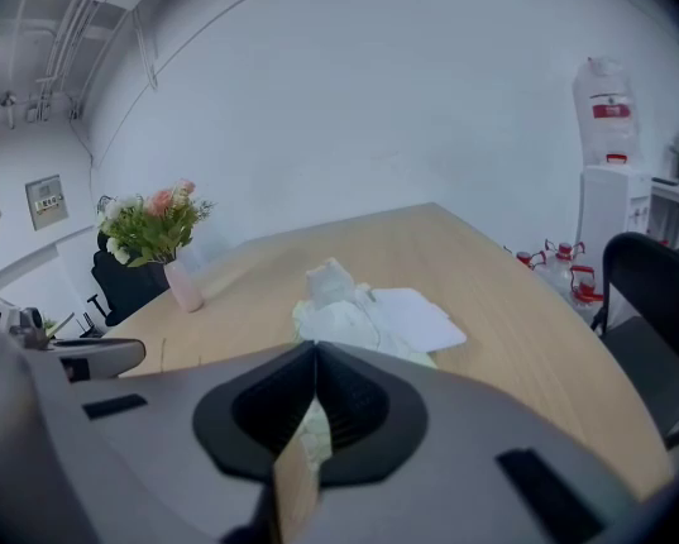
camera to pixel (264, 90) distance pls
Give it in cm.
I'd estimate 59.4 centimetres.
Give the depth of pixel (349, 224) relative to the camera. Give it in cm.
70.6 centimetres or so.
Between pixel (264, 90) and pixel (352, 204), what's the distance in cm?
Roughly 67.2 centimetres in a straight line.
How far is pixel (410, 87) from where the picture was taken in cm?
The camera is 51.9 centimetres from pixel (410, 87).
